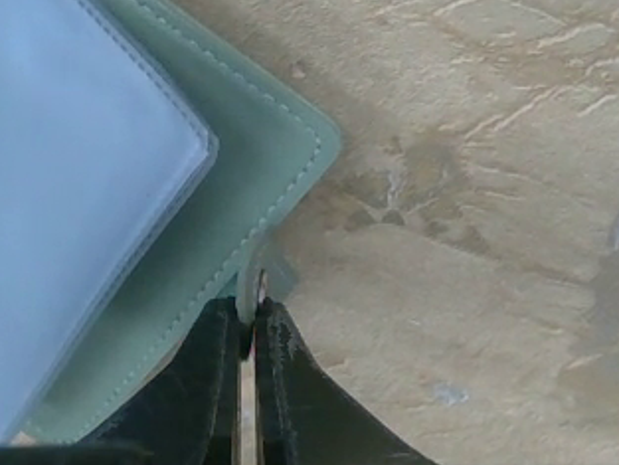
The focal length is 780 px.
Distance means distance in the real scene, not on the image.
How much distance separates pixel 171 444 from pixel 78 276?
0.06m

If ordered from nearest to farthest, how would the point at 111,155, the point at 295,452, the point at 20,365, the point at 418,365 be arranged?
the point at 295,452 < the point at 111,155 < the point at 20,365 < the point at 418,365

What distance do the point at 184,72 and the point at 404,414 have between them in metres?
0.10

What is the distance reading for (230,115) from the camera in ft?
0.45

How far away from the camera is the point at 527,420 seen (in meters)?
0.18

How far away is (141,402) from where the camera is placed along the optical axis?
0.09 m

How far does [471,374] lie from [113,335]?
78 millimetres

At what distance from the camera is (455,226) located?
15.7cm

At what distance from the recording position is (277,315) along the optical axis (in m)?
0.13

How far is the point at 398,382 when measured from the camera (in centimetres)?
17.8

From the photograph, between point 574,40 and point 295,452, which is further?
point 574,40

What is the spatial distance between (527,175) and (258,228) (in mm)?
52

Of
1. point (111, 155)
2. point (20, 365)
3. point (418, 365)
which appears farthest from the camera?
point (418, 365)

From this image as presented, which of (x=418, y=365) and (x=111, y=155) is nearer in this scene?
(x=111, y=155)

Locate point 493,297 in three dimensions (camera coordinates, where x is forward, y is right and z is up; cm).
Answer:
(16.5, 3.8, -1.4)

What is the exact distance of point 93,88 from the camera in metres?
0.12

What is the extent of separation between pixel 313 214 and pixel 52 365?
0.192 feet

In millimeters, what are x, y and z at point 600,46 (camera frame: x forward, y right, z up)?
(138, 50, 32)

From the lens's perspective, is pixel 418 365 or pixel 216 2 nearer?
pixel 216 2

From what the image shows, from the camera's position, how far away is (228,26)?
14.1cm

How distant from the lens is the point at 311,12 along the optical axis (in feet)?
0.46

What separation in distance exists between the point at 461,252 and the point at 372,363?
3.4cm

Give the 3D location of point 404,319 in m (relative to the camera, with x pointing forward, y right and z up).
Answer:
(0.169, 0.020, -0.019)
